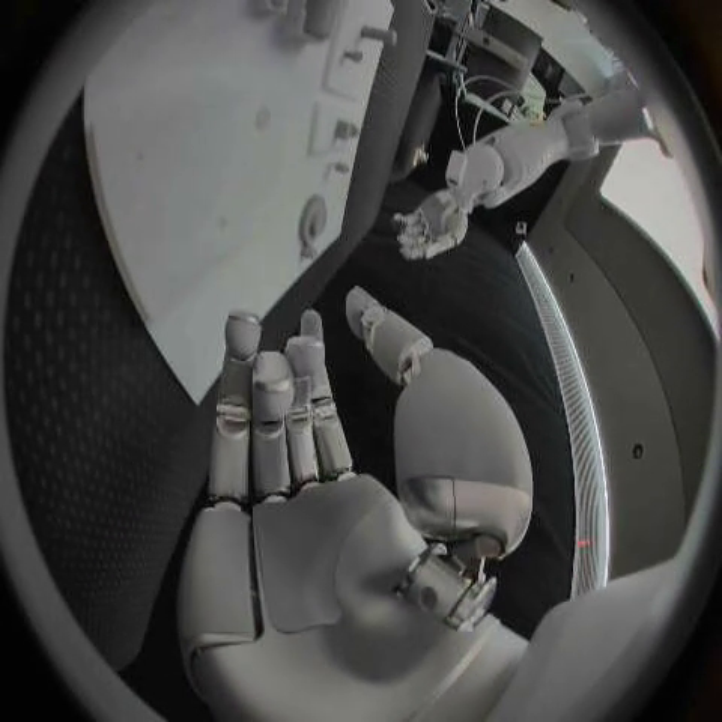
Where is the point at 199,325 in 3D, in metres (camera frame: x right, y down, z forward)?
(-0.146, -0.025, 0.153)

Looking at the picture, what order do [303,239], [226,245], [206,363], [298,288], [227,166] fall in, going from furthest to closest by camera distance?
[298,288]
[303,239]
[206,363]
[226,245]
[227,166]

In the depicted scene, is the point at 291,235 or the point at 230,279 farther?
the point at 291,235

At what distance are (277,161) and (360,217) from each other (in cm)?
38.3

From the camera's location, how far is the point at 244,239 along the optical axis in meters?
0.167

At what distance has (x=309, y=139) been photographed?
176mm

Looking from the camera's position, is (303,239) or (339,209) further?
(339,209)

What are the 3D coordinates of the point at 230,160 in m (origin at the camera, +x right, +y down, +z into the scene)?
(-0.096, -0.123, 0.108)

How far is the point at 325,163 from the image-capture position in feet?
0.753

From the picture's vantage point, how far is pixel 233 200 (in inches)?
5.20

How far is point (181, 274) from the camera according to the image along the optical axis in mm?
113

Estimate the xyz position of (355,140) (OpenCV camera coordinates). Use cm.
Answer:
(0.0, -30.3, 27.0)

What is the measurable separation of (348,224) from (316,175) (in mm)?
218

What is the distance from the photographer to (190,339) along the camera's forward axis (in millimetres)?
147

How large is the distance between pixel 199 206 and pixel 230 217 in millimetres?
36

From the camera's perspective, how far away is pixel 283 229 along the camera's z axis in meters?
0.220

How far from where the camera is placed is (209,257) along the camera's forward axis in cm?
13.5

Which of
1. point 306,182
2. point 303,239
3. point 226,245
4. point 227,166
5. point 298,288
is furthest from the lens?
point 298,288

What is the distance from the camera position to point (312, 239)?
0.271 metres

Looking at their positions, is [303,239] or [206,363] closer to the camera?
[206,363]

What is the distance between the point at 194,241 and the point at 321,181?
7.94 inches

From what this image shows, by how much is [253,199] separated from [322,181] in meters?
0.139

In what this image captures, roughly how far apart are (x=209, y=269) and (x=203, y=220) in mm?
38
